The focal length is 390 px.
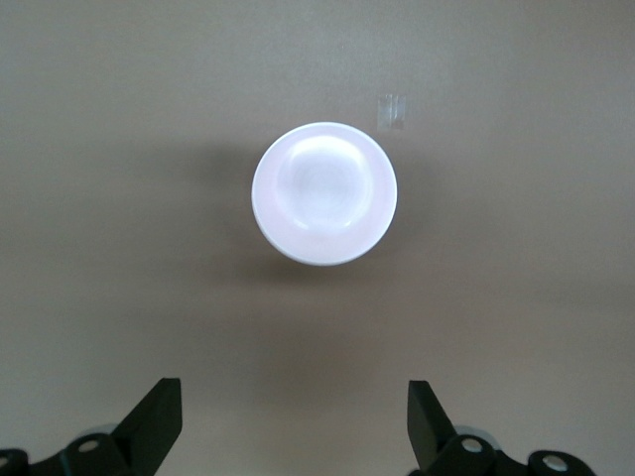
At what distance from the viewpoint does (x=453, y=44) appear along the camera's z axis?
0.316m

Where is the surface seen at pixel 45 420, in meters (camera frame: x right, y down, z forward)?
(-0.309, 0.201, 0.428)

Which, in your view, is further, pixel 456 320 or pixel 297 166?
pixel 456 320

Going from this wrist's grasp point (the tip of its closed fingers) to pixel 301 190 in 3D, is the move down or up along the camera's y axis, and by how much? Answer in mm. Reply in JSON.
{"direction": "up", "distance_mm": 109}

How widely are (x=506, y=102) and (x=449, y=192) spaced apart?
0.090 m

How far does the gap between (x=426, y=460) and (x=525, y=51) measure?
33.4 cm

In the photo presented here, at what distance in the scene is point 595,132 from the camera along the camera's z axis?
34.3 cm

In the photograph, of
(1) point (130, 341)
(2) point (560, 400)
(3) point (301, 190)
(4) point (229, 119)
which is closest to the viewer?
(4) point (229, 119)

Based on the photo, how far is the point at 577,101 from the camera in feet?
1.095

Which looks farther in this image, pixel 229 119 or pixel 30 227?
pixel 30 227

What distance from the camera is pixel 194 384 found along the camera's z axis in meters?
0.417

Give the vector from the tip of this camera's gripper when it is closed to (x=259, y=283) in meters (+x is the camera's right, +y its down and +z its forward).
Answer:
(-0.050, -0.022, 0.219)

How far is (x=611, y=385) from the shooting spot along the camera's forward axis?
437mm

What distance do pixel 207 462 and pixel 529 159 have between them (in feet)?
1.577

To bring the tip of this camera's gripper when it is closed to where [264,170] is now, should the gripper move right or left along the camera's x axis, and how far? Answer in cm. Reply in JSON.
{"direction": "left", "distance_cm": 3.9}

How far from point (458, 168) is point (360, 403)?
275 mm

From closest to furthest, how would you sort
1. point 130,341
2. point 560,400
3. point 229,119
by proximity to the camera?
point 229,119 → point 130,341 → point 560,400

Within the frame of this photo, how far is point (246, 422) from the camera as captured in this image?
436 mm

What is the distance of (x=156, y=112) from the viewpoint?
327mm

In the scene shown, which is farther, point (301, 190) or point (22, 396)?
point (22, 396)

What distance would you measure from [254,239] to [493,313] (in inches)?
10.21

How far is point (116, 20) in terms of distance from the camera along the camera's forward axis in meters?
0.304

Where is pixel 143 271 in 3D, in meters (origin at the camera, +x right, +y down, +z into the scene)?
(-0.173, 0.028, 0.375)

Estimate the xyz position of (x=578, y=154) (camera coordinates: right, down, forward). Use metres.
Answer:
(0.237, -0.081, 0.349)

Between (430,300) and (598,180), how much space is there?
19.4 cm

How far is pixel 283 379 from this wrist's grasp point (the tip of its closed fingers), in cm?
27.1

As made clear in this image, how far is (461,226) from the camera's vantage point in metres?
0.370
